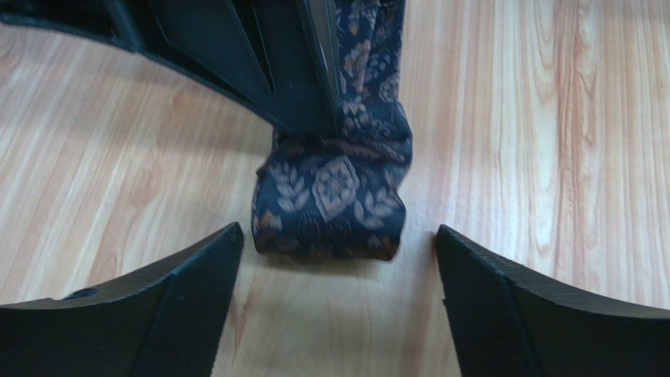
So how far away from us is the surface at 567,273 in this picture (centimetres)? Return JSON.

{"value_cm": 14.9}

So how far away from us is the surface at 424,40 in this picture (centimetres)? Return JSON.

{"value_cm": 18.1}

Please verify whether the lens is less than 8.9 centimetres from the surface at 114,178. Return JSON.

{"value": false}

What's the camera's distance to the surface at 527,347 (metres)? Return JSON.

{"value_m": 0.076}

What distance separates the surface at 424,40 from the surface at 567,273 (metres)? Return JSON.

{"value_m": 0.133}

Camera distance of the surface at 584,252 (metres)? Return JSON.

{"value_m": 0.151}

